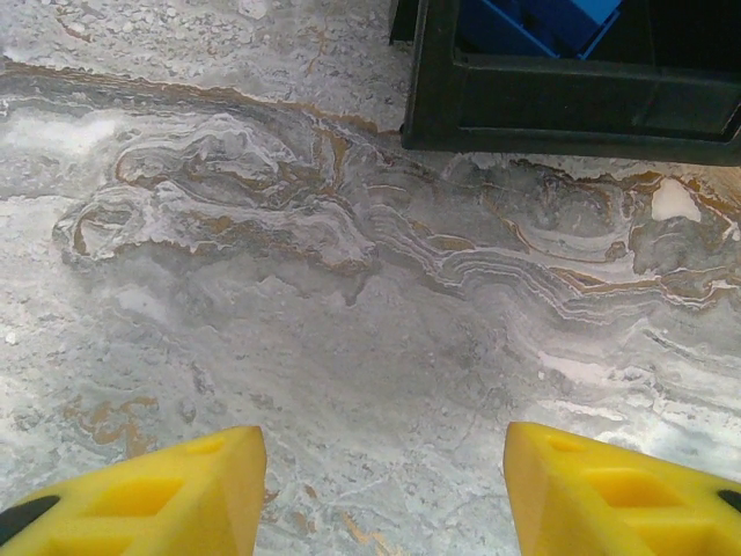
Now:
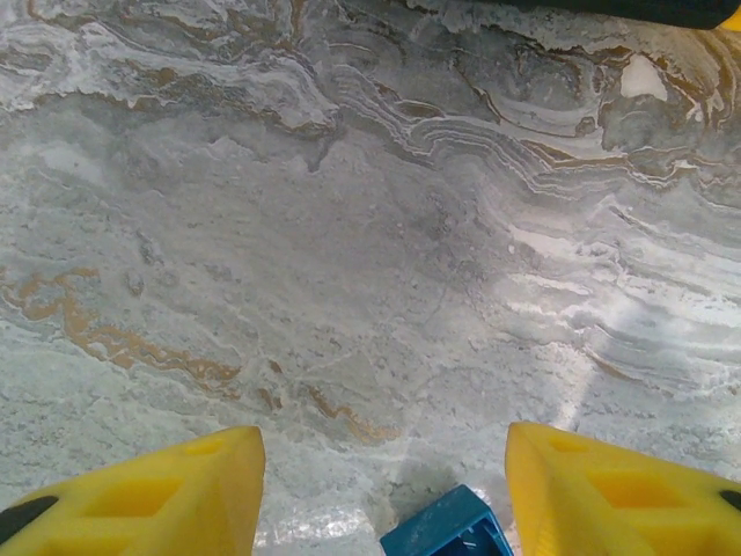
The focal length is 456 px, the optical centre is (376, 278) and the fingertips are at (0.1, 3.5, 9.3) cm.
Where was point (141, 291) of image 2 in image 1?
[193, 418]
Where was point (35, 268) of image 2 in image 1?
[105, 397]
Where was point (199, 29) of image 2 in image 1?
[253, 181]
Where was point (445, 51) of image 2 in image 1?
[475, 187]
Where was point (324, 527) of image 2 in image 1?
out of view
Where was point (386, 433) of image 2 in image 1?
out of view
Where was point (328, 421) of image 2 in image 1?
[359, 546]
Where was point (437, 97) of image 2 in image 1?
[467, 231]
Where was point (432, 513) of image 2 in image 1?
out of view
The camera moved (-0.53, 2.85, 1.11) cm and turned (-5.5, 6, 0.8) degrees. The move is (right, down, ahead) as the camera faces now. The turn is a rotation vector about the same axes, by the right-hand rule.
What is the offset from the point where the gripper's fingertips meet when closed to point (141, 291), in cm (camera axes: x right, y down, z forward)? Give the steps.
Same point in image 1: (193, 418)
Lens distortion: small
Corrected for the turn = (193, 418) rotated by (5.5, -6, -0.8) degrees = (142, 380)
Shift in y = 380 − 291 = 89 px
Pixels from centre = 380 − 278 = 102 px
Depth = (focal length × move down − pixels from centre × move ahead) / shift = (456 × 2.85 − 102 × 1.11) / 89 = (1299.6 − 113.22) / 89 = 1186.38 / 89 = 13.3 cm
Right of the camera = (x − centre x) × depth / focal length = (141 − 376) × 13.3 / 456 = -6.9 cm
Down from the camera = (y − centre y) × depth / focal length = (291 − 278) × 13.3 / 456 = 0.4 cm
Offset = (right, down, depth) − fingertips = (-6.9, 0.4, 13.3) − (0.1, 3.5, 9.3) = (-7.0, -3.1, 4.0) cm
Between the fingers? no
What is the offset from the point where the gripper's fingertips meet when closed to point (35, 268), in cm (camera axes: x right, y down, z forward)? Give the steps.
Same point in image 1: (105, 397)
Lens distortion: small
Corrected for the turn = (105, 397) rotated by (5.5, -6, -0.8) degrees = (44, 362)
Shift in y = 362 − 268 = 94 px
Pixels from centre = 362 − 278 = 84 px
Depth = (focal length × move down − pixels from centre × move ahead) / shift = (456 × 2.85 − 84 × 1.11) / 94 = (1299.6 − 93.24) / 94 = 1206.36 / 94 = 12.8 cm
Right of the camera ≈ -9.7 cm
Down from the camera ≈ -0.3 cm
Offset = (right, down, depth) − fingertips = (-9.7, -0.3, 12.8) − (0.1, 3.5, 9.3) = (-9.8, -3.8, 3.5) cm
Between the fingers? no
